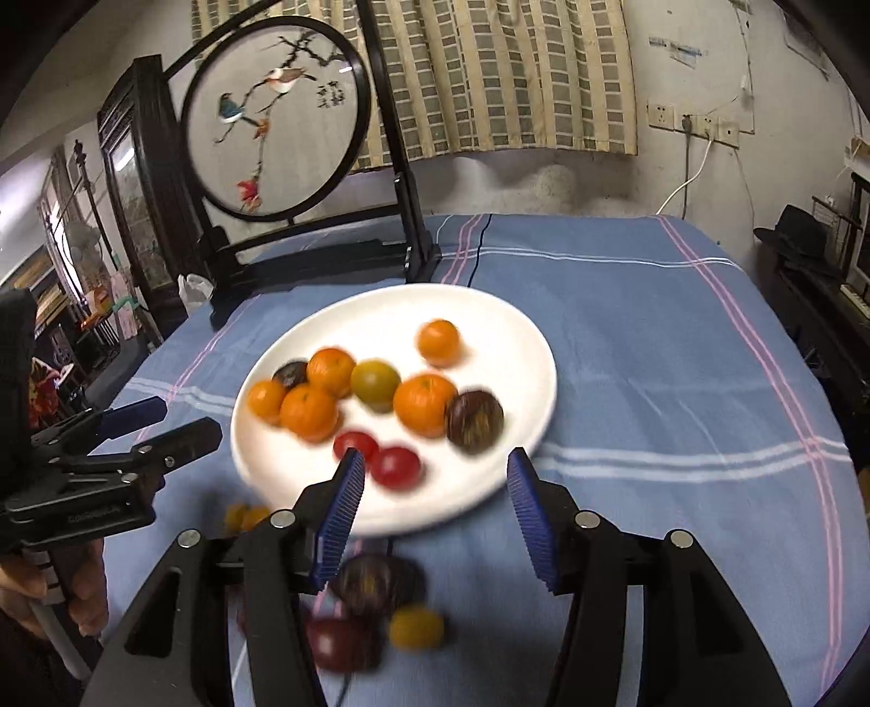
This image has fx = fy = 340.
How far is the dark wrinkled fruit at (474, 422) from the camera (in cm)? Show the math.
True size ≈ 3.9 cm
Edge pixels: (473, 390), (475, 453)
Apparent size = √((475 − 473)² + (453 − 390)²) = 63 px
Distance = focal length × true size ÷ apparent size = 340 × 3.9 ÷ 63 = 21.0 cm
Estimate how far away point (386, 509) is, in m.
0.19
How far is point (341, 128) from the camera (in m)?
0.30
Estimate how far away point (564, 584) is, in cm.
6.2
